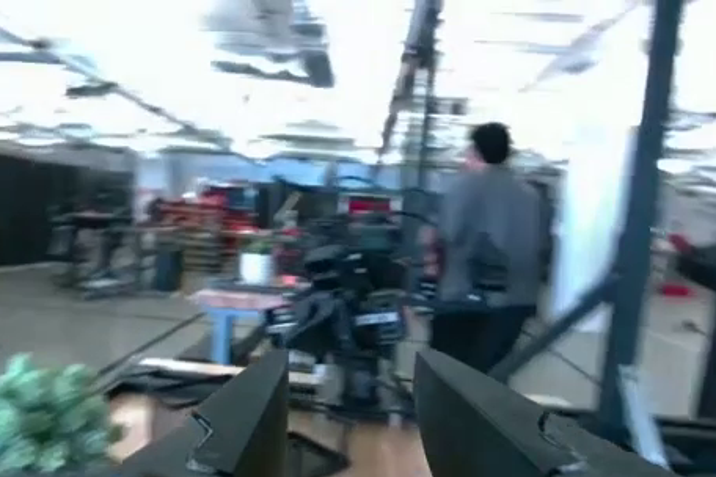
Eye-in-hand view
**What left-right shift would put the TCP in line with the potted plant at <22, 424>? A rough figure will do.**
Roughly 9 inches left.

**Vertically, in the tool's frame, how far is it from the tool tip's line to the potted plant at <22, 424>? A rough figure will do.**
Just 7 inches down.

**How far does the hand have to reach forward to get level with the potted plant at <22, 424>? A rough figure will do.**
9 inches from the fingertips.

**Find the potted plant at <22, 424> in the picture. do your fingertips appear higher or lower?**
In the picture, the fingertips appear higher than the potted plant at <22, 424>.

